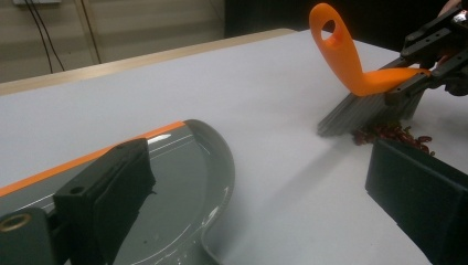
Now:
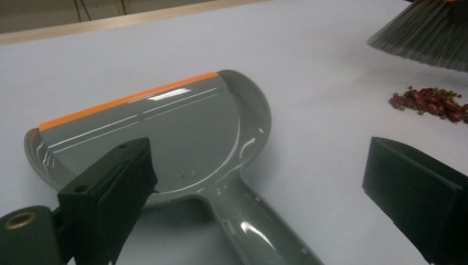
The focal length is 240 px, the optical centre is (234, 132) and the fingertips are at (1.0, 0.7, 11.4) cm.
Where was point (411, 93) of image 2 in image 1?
[370, 127]
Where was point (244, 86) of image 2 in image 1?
[209, 136]
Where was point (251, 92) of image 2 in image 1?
[216, 142]
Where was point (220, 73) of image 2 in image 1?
[186, 122]
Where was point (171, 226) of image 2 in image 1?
out of view
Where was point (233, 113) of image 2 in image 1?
[200, 164]
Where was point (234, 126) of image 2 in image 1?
[201, 179]
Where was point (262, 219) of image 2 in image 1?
out of view
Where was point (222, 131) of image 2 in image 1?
[188, 187]
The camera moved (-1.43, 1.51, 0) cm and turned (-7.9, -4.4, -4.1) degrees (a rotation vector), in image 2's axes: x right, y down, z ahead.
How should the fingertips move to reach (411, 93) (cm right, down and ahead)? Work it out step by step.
Match in image 1: (370, 127)
Lens distortion: small
Corrected for the turn = (370, 127) rotated by (7.9, 4.4, 4.1) degrees = (398, 104)
Parallax in x = 398 - 411 = -13 px
Pixels from centre = 398 - 234 = 164 px
Depth = (focal length · move right - pixels from centre · move ahead) / parallax = (240 · (-1.43) - 164 · 0) / (-13) = (-343.2 - 0) / (-13) = -343.2 / (-13) = 26.4 cm
Right of the camera ≈ 19.7 cm
Down from the camera ≈ -4.4 cm
Offset = (right, down, depth) - fingertips = (19.7, -4.4, 26.4) - (1.0, 0.7, 11.4) = (18.7, -5.1, 15.0) cm
Would the fingertips close on that exact spot? no
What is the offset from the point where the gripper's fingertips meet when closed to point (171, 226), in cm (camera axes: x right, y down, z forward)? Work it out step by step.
Match in image 1: out of view, so can't triangulate
Depth ≈ 15.4 cm
Right of the camera = (x - centre x) · depth / focal length = (171 - 234) · 15.4 / 240 = -4.0 cm
Down from the camera = (y - centre y) · depth / focal length = (226 - 132) · 15.4 / 240 = 6.0 cm
Offset = (right, down, depth) - fingertips = (-4.0, 6.0, 15.4) - (1.0, 0.7, 11.4) = (-5.0, 5.3, 4.0) cm
Would the fingertips close on that exact spot? no
